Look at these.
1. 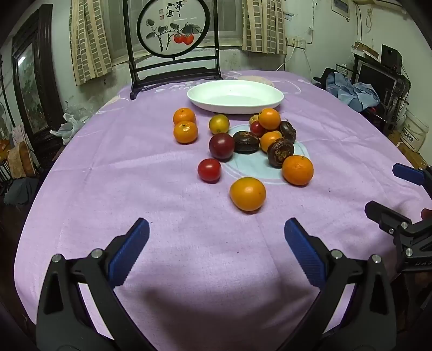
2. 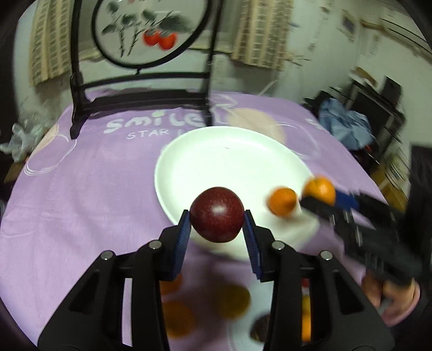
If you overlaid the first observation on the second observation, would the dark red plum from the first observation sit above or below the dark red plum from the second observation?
above
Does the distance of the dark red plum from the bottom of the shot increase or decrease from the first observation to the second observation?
decrease
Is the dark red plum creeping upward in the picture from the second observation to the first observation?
yes
